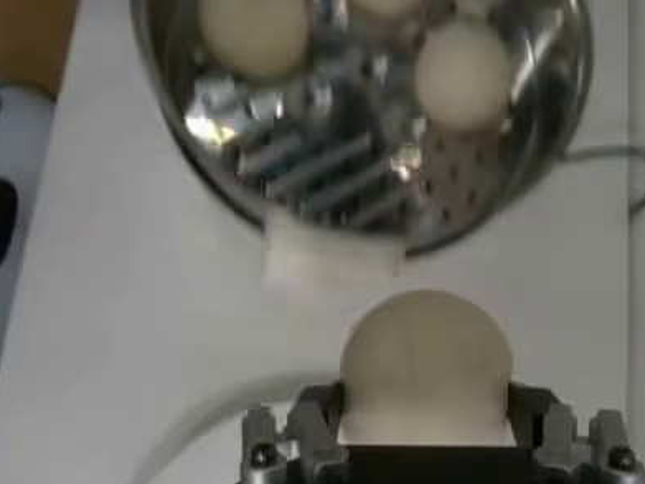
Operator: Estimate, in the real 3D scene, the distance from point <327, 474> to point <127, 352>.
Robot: ~392 millimeters
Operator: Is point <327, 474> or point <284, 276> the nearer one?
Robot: Pretty sure it's point <327, 474>.
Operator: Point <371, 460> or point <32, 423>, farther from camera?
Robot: I'd go with point <32, 423>.
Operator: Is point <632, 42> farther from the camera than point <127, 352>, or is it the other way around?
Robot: That's point <632, 42>.
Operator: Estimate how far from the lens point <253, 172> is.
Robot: 385 millimeters.
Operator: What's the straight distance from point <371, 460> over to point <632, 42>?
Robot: 641 millimeters or so.
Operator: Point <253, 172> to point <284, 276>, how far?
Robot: Roughly 87 millimeters.
